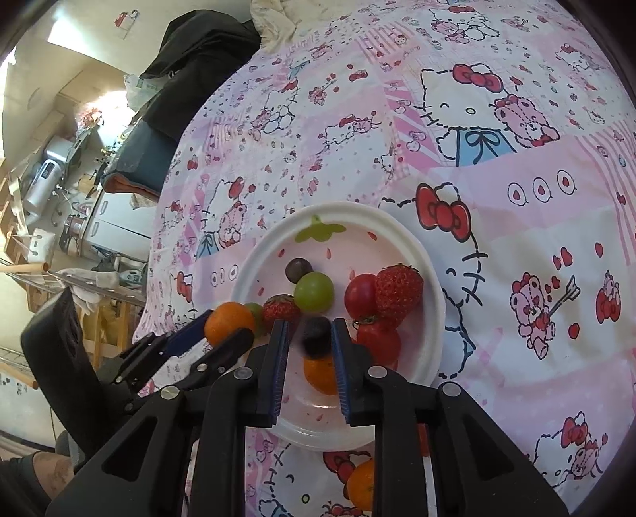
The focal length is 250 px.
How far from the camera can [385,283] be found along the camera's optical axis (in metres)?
0.14

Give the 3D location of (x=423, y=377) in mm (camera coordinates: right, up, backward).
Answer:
(68, -67, -122)

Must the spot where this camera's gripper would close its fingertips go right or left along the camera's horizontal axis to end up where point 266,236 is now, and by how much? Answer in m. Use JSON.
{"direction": "left", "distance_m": 0.041}

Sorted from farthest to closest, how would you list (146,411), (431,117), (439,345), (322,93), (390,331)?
(322,93)
(431,117)
(390,331)
(439,345)
(146,411)

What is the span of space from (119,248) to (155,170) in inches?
83.41

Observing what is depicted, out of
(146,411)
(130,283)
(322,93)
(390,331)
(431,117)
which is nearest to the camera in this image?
(146,411)

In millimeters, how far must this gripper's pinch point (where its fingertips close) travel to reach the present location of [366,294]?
51

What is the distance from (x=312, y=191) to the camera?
22.9 centimetres

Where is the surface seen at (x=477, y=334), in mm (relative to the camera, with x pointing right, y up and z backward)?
(105, -44, -122)

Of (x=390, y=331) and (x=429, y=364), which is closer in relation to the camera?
(x=429, y=364)

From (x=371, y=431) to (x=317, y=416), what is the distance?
5.5 centimetres

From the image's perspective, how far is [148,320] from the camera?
0.39m

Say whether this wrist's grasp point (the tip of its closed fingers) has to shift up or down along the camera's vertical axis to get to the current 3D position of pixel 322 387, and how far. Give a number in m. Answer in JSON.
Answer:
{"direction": "down", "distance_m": 0.049}

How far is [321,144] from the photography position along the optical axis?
24.7 cm

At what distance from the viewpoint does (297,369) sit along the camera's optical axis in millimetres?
203

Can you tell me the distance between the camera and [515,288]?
0.357 feet

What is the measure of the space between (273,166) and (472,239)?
239 mm

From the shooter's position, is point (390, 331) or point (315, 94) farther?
point (315, 94)

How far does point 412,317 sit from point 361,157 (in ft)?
0.48

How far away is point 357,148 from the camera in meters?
0.21

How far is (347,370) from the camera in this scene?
3.19 inches

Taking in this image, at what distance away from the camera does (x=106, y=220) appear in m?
1.81

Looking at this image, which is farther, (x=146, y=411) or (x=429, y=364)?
(x=429, y=364)

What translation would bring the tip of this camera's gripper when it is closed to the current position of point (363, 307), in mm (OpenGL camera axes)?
(36, 8, -30)

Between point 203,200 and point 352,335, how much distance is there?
0.31m

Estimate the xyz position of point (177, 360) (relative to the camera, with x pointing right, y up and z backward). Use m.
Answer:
(-0.181, -0.133, -0.288)

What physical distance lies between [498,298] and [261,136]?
0.35m
